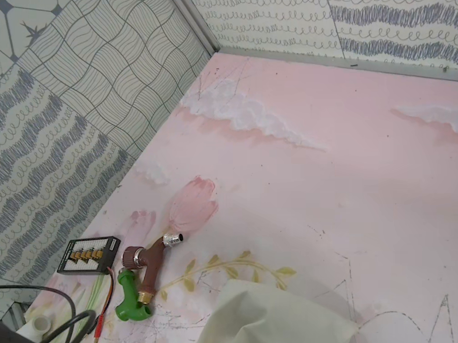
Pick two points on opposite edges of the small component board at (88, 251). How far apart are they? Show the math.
True size ≈ 7.2 cm
Opposite edges: (88, 238), (88, 274)
Size in pixels = 274 - 238 = 36 px
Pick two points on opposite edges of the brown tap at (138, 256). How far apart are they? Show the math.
True size ≈ 7.1 cm
Opposite edges: (124, 249), (160, 268)
Size in pixels = √((160 - 124)² + (268 - 249)²) = 41 px
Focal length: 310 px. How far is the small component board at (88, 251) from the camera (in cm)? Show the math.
Depth = focal length · true size / size in pixels = 310 · 7.2 / 36 = 62.0 cm
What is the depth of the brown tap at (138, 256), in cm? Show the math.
Depth = focal length · true size / size in pixels = 310 · 7.1 / 41 = 53.7 cm
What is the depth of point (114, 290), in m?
0.549
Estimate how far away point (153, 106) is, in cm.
75.6
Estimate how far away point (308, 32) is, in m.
0.571
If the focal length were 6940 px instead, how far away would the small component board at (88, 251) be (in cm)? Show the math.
Depth = focal length · true size / size in pixels = 6940 · 7.2 / 36 = 1388.0 cm
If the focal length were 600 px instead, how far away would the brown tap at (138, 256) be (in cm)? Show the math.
Depth = focal length · true size / size in pixels = 600 · 7.1 / 41 = 103.9 cm
